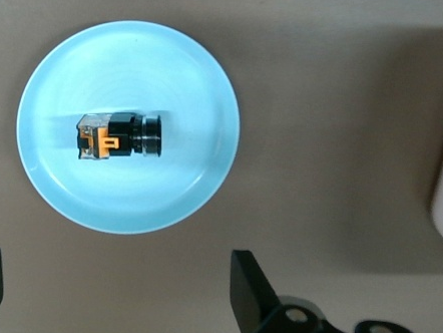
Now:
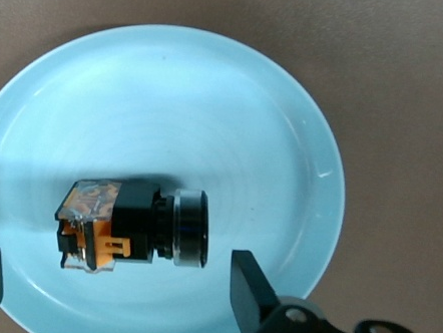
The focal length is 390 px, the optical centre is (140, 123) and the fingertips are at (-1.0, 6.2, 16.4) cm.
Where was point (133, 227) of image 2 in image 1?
[120, 132]
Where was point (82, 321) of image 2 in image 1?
[87, 206]
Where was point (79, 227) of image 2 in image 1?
[90, 132]
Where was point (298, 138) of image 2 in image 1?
[213, 89]
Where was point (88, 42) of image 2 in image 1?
[92, 31]
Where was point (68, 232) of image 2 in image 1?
[83, 136]
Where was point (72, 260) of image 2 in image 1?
[85, 154]
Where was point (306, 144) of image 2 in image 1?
[218, 92]
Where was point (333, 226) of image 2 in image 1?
[234, 138]
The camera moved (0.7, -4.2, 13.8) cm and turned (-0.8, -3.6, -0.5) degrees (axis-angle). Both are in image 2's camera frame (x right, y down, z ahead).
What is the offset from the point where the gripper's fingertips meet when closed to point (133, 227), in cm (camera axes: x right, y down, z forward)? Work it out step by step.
In image 1: (120, 132)
Lens distortion: small
With the camera's turn undone = (120, 132) rotated by (0.8, 3.6, 0.5) degrees = (144, 126)
Parallax in y = 126 - 227 = -101 px
Pixels from centre = 126 - 123 = 3 px
Depth = (focal length · move down - pixels from centre · move ahead) / parallax = (390 · (-4.2) - 3 · 13.8) / (-101) = (-1638 - 41.4) / (-101) = -1679.4 / (-101) = 16.6 cm
Right of the camera = (x - centre x) · depth / focal length = (133 - 140) · 16.6 / 390 = -0.3 cm
Down from the camera = (y - centre y) · depth / focal length = (227 - 123) · 16.6 / 390 = 4.4 cm
Offset = (right, down, depth) - fingertips = (-0.3, 4.4, 16.6) - (-1.0, 6.2, 16.4) = (0.7, -1.8, 0.2) cm
Between the fingers? maybe
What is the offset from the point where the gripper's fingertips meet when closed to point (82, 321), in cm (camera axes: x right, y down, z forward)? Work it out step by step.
In image 1: (87, 206)
Lens distortion: small
With the camera's turn undone = (87, 206) rotated by (0.8, 3.6, 0.5) degrees = (111, 199)
Parallax in y = 199 - 321 = -122 px
Pixels from centre = 199 - 123 = 76 px
Depth = (focal length · move down - pixels from centre · move ahead) / parallax = (390 · (-4.2) - 76 · 13.8) / (-122) = (-1638 - 1048.8) / (-122) = -2686.8 / (-122) = 22.0 cm
Right of the camera = (x - centre x) · depth / focal length = (82 - 140) · 22.0 / 390 = -3.3 cm
Down from the camera = (y - centre y) · depth / focal length = (321 - 123) · 22.0 / 390 = 11.2 cm
Offset = (right, down, depth) - fingertips = (-3.3, 11.2, 22.0) - (-1.0, 6.2, 16.4) = (-2.3, 5.0, 5.6) cm
Between the fingers? no
